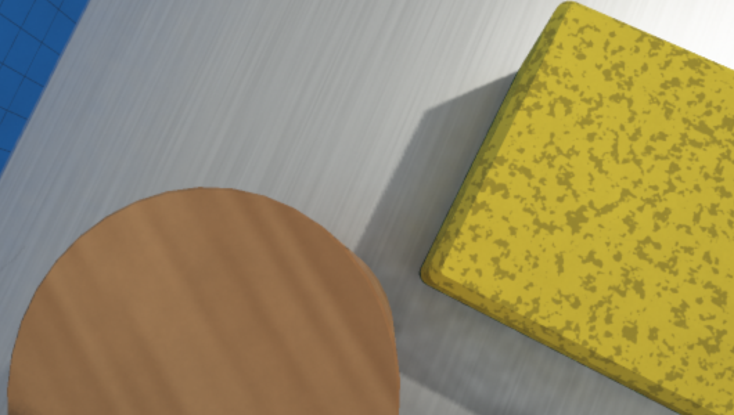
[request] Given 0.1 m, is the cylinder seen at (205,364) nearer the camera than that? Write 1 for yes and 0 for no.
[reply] 1
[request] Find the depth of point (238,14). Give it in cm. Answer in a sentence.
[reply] Looking through the camera, point (238,14) is about 17 cm away.
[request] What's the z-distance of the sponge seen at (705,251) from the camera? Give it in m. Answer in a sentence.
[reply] The sponge seen at (705,251) has a depth from the camera of 0.12 m.
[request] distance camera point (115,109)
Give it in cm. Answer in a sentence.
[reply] Point (115,109) lies at roughly 16 cm from the camera.
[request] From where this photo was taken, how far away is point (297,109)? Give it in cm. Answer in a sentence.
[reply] Point (297,109) lies at roughly 16 cm from the camera.
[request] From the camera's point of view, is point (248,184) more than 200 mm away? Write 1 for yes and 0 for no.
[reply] 0
